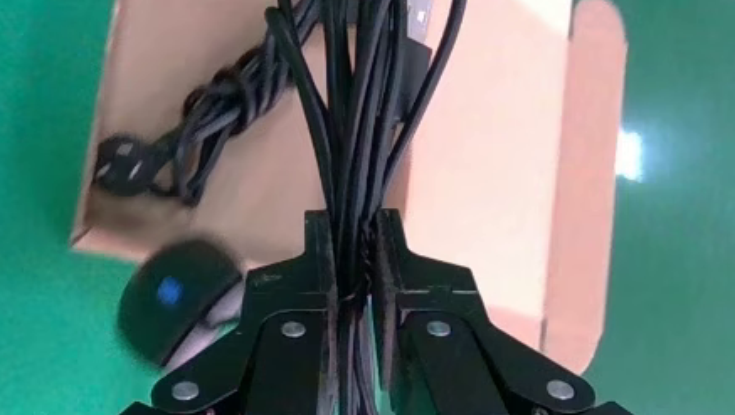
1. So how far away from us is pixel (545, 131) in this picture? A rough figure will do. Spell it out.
fifty-seven centimetres
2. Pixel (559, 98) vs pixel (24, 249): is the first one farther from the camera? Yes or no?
yes
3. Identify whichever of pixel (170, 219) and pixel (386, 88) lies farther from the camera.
pixel (170, 219)
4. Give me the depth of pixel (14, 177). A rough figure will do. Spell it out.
thirty-eight centimetres
